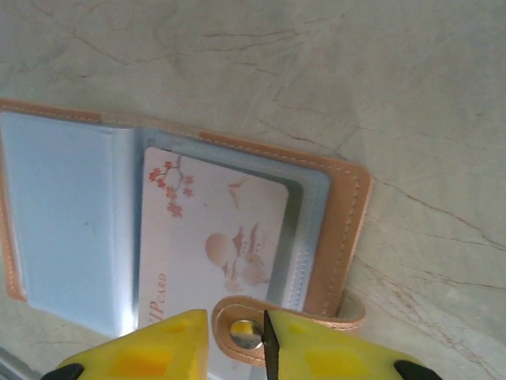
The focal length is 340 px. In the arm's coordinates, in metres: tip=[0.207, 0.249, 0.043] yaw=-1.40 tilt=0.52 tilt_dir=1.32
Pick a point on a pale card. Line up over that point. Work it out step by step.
Pale card: at (210, 241)
Where the gripper would land: (241, 322)
Offset right in the picture ≈ -0.022 m
Offset up in the picture ≈ 0.014 m
Picture right, in the arm's axes = (cos(yaw), sin(yaw)) = (cos(-1.40), sin(-1.40)) = (0.170, -0.985)
Picture up, in the arm's axes = (-sin(yaw), cos(yaw)) = (0.985, 0.170)
Move = offset right × picture right + offset up × picture up = -0.022 × (0.170, -0.985) + 0.014 × (0.985, 0.170) = (0.010, 0.024) m
New position = tip + move = (0.207, 0.249) + (0.010, 0.024) = (0.217, 0.273) m
Length of the move = √(0.010² + 0.024²) = 0.026 m
Lined up before the move (within 0.02 m)? 0.026 ≥ 0.02, so no
